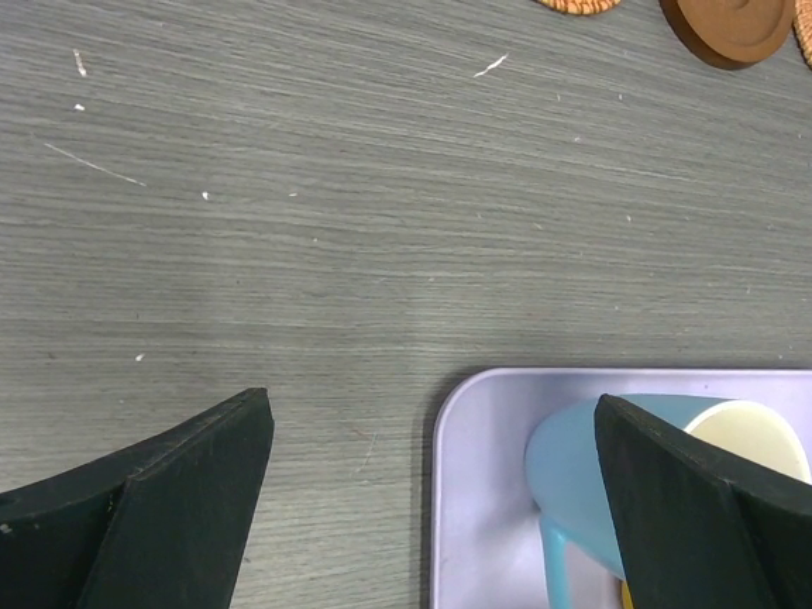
### How far is the smooth brown ridged coaster seen at (732, 34) from where the picture was taken? Give it in cm.
33.9

### How far across, left or right, is the smooth brown ridged coaster seen at (732, 34) from the jaws? Give it in cm. Use signs: + is left.
-18.2

